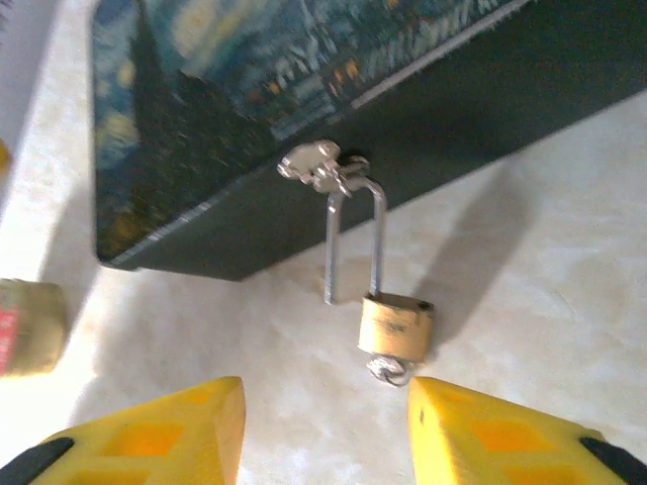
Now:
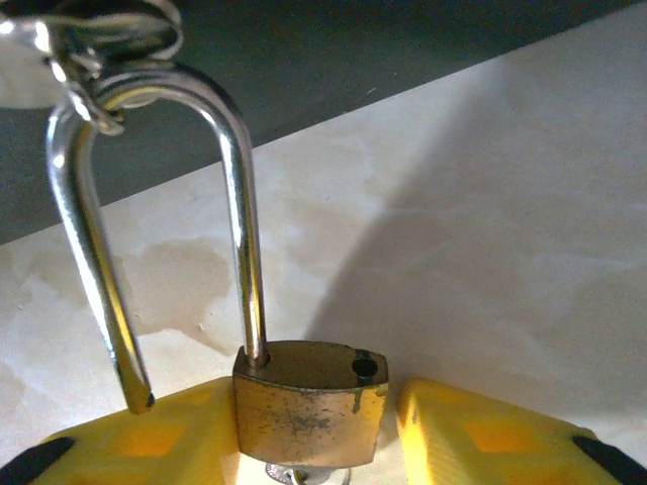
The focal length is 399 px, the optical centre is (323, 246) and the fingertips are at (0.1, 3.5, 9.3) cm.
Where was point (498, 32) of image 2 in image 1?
[513, 140]
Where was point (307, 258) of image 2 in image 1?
[420, 259]
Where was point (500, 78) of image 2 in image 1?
[518, 161]
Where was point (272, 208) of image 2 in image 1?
[406, 237]
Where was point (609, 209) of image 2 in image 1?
[584, 221]
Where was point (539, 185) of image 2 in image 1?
[543, 212]
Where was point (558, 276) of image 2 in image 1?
[558, 259]
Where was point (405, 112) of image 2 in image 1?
[469, 182]
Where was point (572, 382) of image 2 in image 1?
[573, 319]
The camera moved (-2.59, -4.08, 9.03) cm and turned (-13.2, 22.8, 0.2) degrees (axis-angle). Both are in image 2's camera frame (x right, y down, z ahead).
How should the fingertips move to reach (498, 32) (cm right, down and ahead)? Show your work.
Same point in image 1: (513, 140)
Lens distortion: small
With the camera's turn undone = (513, 140) rotated by (13.2, -22.8, -0.2) degrees = (349, 49)
Shift in x = 349 − 498 = -149 px
Pixels from centre = 349 − 323 = 26 px
Depth = (focal length × move right − pixels from centre × move ahead) / shift = (399 × (-2.59) − 26 × 9.03) / (-149) = (-1033.41 − 234.78) / (-149) = -1268.19 / (-149) = 8.5 cm
Right of the camera = (x − centre x) × depth / focal length = (498 − 323) × 8.5 / 399 = 3.7 cm
Down from the camera = (y − centre y) × depth / focal length = (32 − 246) × 8.5 / 399 = -4.6 cm
From the fingertips = (right, down, depth) − fingertips = (3.7, -4.6, 8.5) − (0.1, 3.5, 9.3) = (3.6, -8.1, -0.8) cm
Would the fingertips close on that exact spot? no
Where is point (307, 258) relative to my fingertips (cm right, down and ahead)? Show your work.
Same point in image 1: (420, 259)
Lens distortion: small
With the camera's turn undone = (420, 259) rotated by (13.2, -22.8, -0.2) degrees = (258, 165)
Shift in y = 165 − 258 = -93 px
Pixels from centre = 165 − 246 = -81 px
Depth = (focal length × move down − pixels from centre × move ahead) / shift = (399 × (-4.08) − (-81) × 9.03) / (-93) = (-1627.92 − (-731.43)) / (-93) = -896.49 / (-93) = 9.6 cm
Right of the camera = (x − centre x) × depth / focal length = (307 − 323) × 9.6 / 399 = -0.4 cm
Down from the camera = (y − centre y) × depth / focal length = (258 − 246) × 9.6 / 399 = 0.3 cm
From the fingertips = (right, down, depth) − fingertips = (-0.4, 0.3, 9.6) − (0.1, 3.5, 9.3) = (-0.5, -3.2, 0.3) cm
Would the fingertips close on that exact spot? no
